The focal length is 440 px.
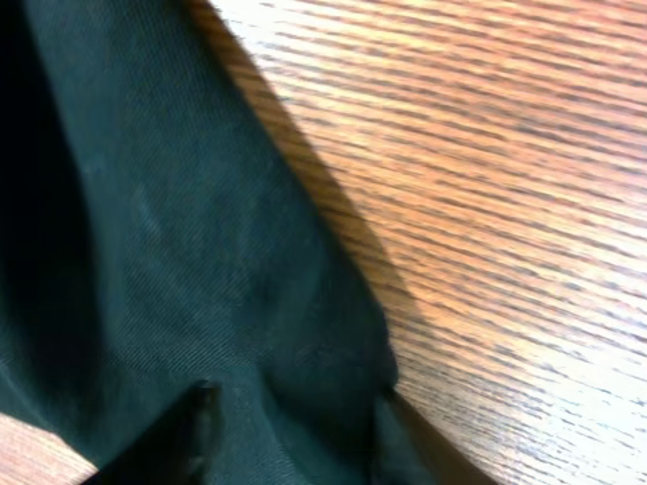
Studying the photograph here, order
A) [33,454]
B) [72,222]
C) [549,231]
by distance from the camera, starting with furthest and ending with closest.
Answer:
[33,454] > [72,222] > [549,231]

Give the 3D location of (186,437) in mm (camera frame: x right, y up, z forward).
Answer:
(-22, -31, 68)

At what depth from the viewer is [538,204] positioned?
0.286 ft

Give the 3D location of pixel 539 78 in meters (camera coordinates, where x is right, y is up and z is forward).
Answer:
(0.038, 0.029, 0.080)

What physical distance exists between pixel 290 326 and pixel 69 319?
66mm

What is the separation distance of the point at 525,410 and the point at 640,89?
0.229 feet

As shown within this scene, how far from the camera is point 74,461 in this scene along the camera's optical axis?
0.506ft

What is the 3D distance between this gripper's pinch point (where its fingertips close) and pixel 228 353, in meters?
0.02

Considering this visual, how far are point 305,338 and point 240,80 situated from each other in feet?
0.20

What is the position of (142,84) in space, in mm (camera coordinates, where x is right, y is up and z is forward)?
(-39, 34, 91)

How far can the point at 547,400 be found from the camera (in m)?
0.10

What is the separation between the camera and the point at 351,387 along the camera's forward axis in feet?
0.34

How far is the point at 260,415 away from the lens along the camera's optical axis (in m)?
0.12

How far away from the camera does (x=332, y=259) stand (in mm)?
97

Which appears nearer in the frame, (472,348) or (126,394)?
(472,348)

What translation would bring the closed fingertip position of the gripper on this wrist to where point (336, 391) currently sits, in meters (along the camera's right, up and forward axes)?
(0.010, -0.001, 0.011)

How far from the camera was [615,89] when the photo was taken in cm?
7.8

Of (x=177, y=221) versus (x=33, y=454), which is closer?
(x=177, y=221)

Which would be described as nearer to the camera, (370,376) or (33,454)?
(370,376)

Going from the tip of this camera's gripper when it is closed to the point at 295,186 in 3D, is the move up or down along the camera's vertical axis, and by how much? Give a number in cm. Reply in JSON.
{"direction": "up", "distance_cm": 4.7}

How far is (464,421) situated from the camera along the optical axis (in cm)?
10.8

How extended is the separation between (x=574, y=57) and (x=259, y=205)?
0.07 m

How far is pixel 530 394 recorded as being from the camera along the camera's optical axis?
0.10 m

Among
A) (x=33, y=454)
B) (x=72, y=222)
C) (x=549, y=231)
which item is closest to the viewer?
(x=549, y=231)

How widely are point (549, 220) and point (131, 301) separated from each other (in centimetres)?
10.0

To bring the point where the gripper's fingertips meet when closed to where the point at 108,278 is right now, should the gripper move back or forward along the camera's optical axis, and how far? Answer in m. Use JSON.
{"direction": "forward", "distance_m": 0.018}

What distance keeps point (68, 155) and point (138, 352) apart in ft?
0.18
